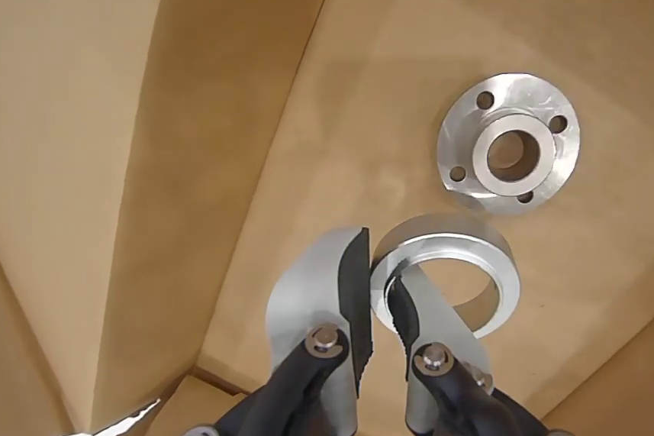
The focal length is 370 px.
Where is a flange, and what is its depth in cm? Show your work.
Position in the image: (454, 136)
Edge pixels: (450, 107), (568, 178)
Apparent span = √((568 − 450)² + (178 − 107)²) = 138 px
True span ≈ 5.5 cm
Distance from the camera = focal length × true span / apparent span = 370 × 5.5 / 138 = 14.7 cm
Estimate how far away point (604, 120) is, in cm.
14.1
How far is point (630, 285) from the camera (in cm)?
16.9
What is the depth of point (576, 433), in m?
0.188
